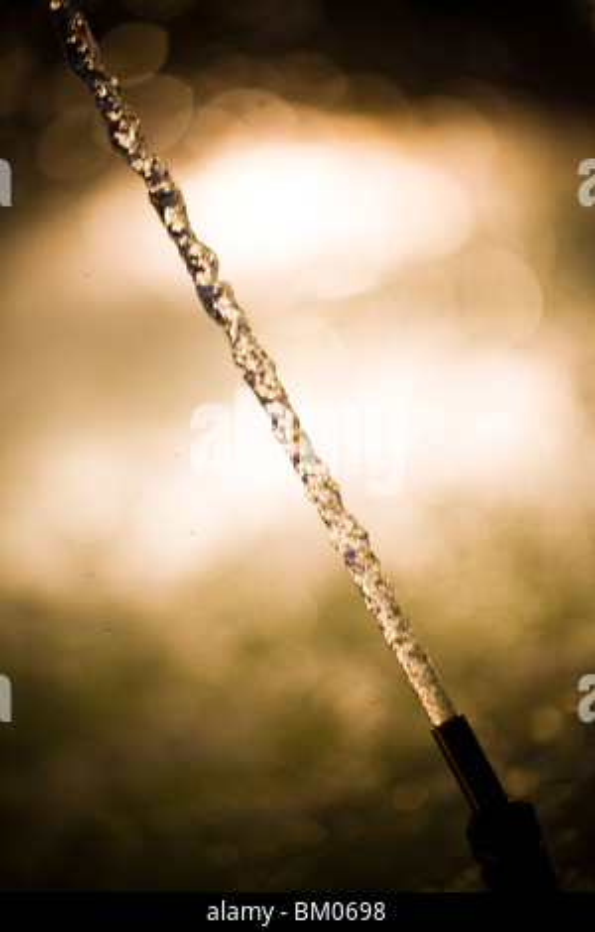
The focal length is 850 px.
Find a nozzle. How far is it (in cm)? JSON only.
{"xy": [496, 817], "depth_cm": 20.2}
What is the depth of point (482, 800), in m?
0.203
